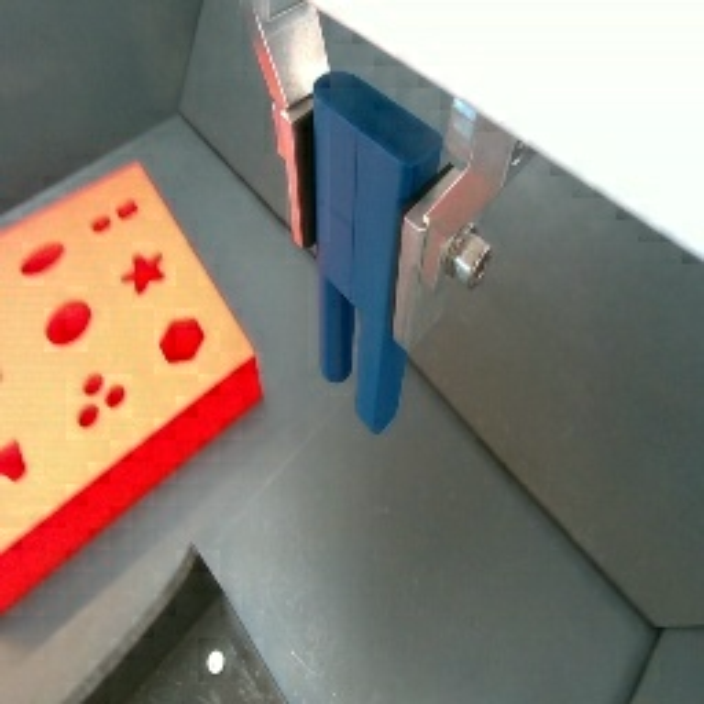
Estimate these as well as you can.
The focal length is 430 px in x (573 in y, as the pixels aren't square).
I want to know how far pixel 64,468 is from pixel 213,537.
1. 27.6 centimeters
2. 10.7 centimeters
3. 44.4 centimeters
4. 17.2 centimeters
Answer: 2
distance pixel 174,375 and pixel 642,441
1. 8.7 centimeters
2. 33.6 centimeters
3. 17.1 centimeters
Answer: 2
Pixel 642,441 — depth?
1. 14.3 centimeters
2. 29.1 centimeters
3. 3.5 centimeters
4. 7.0 centimeters
Answer: 2
what is distance of pixel 64,468 to the camera
1. 28.9 centimeters
2. 15.3 centimeters
3. 8.1 centimeters
Answer: 1
Guess how far pixel 548,284 is from the lens.
1. 32.1 centimeters
2. 67.7 centimeters
3. 22.1 centimeters
4. 46.6 centimeters
Answer: 1
